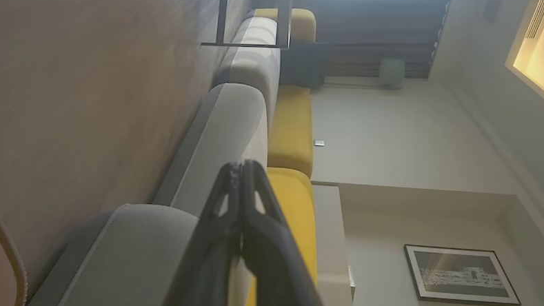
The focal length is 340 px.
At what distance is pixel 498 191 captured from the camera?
2.802 metres

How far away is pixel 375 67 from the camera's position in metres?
4.134

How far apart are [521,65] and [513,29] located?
44.8 cm

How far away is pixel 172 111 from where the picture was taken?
1.357 meters

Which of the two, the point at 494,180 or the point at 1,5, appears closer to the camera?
the point at 1,5

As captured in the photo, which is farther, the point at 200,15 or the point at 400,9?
the point at 400,9

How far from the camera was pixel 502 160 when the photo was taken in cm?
313.5

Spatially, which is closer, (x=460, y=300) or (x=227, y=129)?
(x=227, y=129)

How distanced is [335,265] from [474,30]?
3138 millimetres

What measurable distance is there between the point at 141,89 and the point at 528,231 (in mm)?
2945

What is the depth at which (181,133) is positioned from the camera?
1499 millimetres

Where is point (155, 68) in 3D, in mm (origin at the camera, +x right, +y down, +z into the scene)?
(-420, -305, 1164)

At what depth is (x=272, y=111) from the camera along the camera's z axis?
2.293 m

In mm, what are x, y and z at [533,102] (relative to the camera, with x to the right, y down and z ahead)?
(2227, -437, 2945)

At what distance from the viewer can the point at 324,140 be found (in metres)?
3.169

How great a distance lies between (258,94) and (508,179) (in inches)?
95.07

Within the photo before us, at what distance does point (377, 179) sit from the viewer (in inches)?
110.13

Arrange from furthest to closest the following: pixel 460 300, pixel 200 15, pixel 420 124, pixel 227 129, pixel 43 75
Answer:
pixel 420 124, pixel 460 300, pixel 200 15, pixel 227 129, pixel 43 75

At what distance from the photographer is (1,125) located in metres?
0.544

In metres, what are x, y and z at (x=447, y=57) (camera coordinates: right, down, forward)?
(2.058, -1.130, 3.995)

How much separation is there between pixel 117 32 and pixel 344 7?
335.2cm

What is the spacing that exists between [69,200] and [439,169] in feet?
9.539

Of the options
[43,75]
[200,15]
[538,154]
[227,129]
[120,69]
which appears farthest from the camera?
[538,154]
